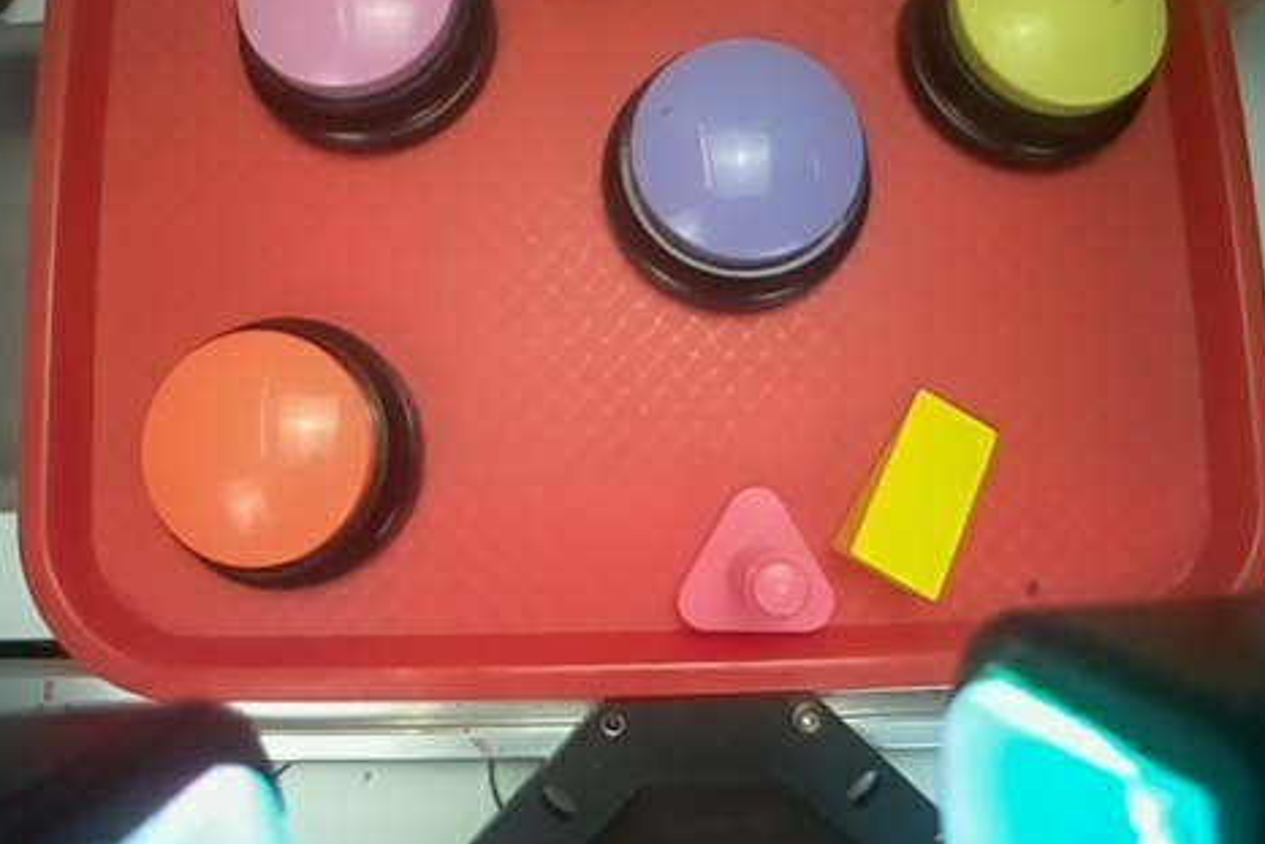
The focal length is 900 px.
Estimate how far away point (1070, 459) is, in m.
0.292
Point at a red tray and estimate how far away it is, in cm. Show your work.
Position in the image: (1081, 305)
Edge pixels: (31, 262), (1255, 241)
Span in the image = √((1255 − 31)² + (262 − 241)²) = 1224 px
Physical span ≈ 40.2 cm
Depth = focal length × physical span / span in the image = 900 × 40.2 / 1224 = 29.6 cm
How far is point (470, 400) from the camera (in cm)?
29.2
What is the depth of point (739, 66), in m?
0.264
